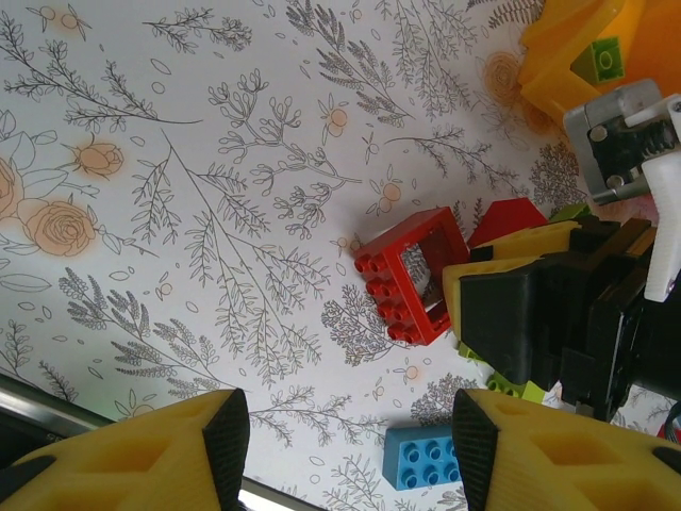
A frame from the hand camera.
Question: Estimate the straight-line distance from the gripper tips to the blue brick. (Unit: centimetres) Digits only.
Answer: 20.3

